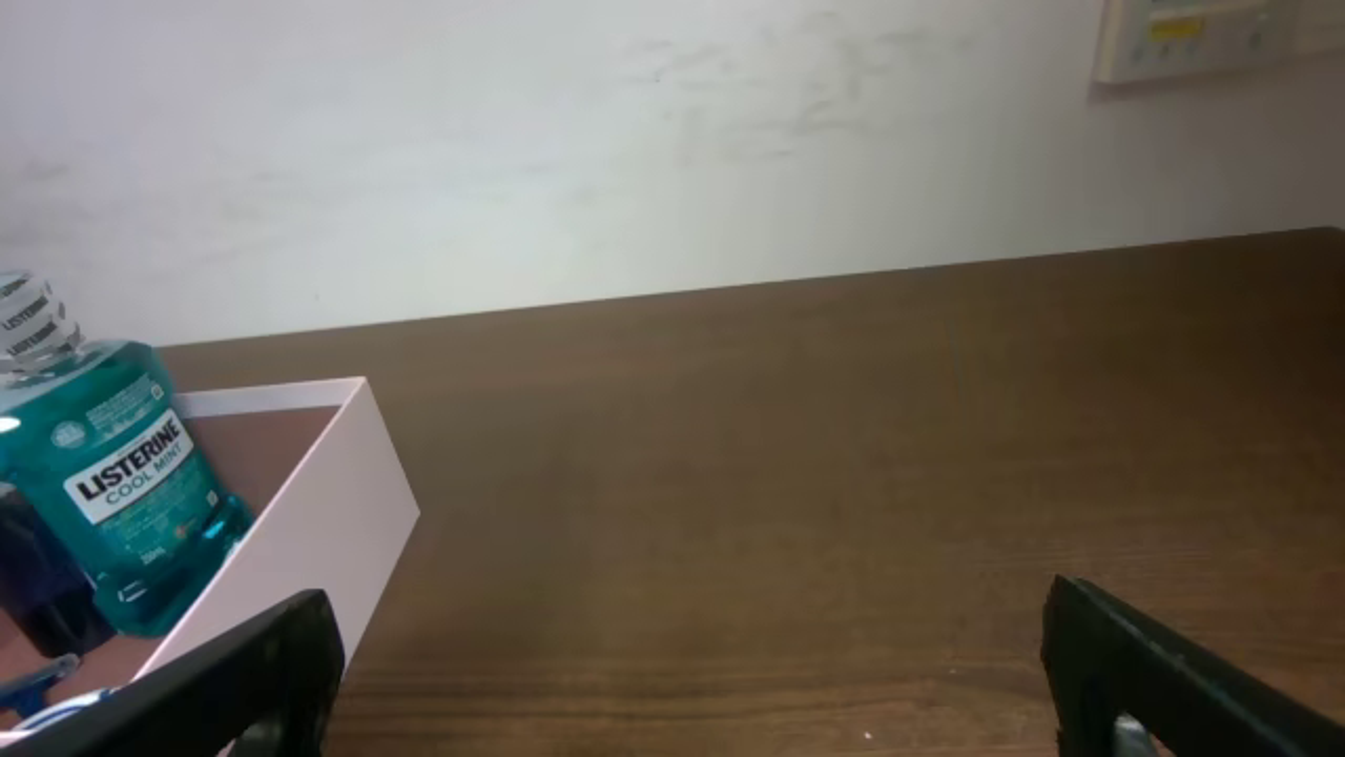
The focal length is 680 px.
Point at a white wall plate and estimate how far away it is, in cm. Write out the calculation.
Position in the image: (1217, 32)
Endpoints: (1100, 43), (1291, 43)
Span in the image = 1291 - 1100 = 191 px
Real span ~ 13.3 cm
Depth = focal length * real span / span in the image = 680 * 13.3 / 191 = 47.4 cm
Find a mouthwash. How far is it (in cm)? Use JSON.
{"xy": [116, 484], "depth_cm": 30.1}
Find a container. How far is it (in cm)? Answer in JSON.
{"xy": [337, 505], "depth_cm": 31.3}
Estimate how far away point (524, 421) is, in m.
0.468
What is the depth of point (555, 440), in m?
0.444
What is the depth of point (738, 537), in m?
0.350
